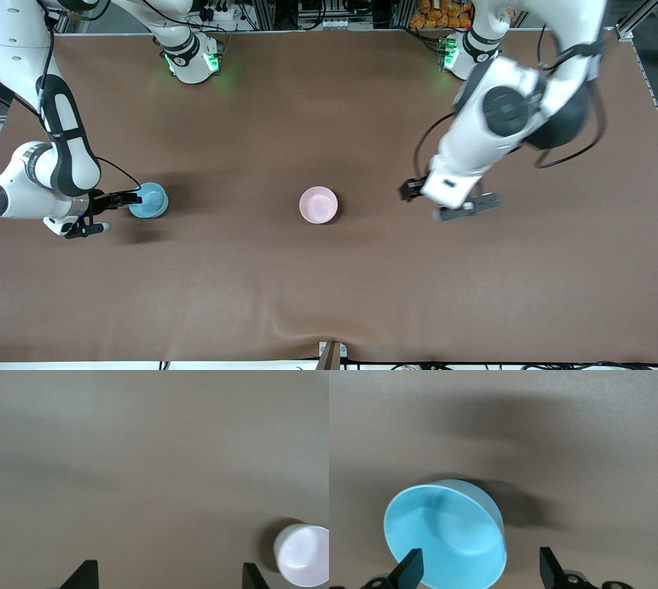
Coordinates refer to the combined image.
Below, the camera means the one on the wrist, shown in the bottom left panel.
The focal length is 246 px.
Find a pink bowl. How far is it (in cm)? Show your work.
Pixel: (309, 555)
Edge pixels: (307, 524), (307, 587)
Apparent span = 587 - 524 = 63 px
Actual span ~ 11.9 cm
Depth = focal length * actual span / apparent span = 246 * 11.9 / 63 = 46.5 cm
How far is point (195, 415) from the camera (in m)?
0.45
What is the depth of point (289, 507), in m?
0.48
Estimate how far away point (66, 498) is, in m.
0.46
